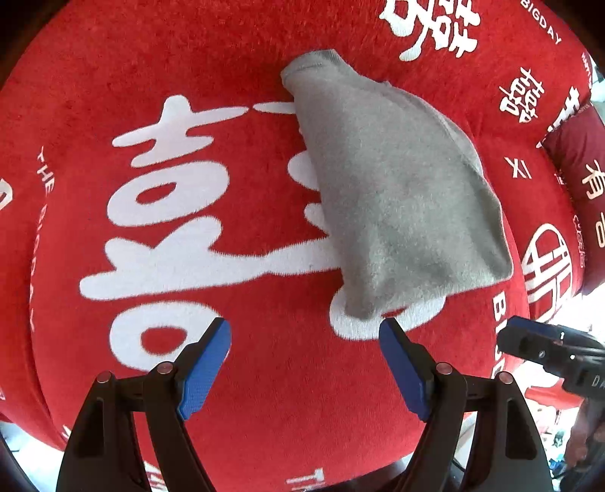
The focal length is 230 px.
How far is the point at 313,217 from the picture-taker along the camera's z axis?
0.20 meters

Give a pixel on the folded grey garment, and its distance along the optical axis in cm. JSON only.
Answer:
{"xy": [393, 189], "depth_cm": 16.0}

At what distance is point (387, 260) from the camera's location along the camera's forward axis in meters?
0.15

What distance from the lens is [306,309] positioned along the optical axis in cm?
18.2

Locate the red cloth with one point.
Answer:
(189, 68)

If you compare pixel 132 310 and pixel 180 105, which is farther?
pixel 180 105

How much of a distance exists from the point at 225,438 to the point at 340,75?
1.251 feet

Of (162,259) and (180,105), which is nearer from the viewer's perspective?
(162,259)

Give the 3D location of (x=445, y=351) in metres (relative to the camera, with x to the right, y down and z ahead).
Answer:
(0.144, 0.095, 0.192)

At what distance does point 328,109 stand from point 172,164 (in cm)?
16.6

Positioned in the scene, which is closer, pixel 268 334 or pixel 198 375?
pixel 198 375

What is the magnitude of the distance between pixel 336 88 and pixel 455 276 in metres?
0.21

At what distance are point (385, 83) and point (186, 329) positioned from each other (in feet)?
1.25

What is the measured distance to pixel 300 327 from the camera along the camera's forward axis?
178 millimetres

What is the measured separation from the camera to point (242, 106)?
23.5 cm

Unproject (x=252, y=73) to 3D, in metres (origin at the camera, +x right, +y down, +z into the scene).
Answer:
(-0.063, -0.223, 0.213)

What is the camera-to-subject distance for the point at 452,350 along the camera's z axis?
193 millimetres

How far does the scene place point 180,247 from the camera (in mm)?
182

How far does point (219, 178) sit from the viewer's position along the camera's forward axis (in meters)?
0.20
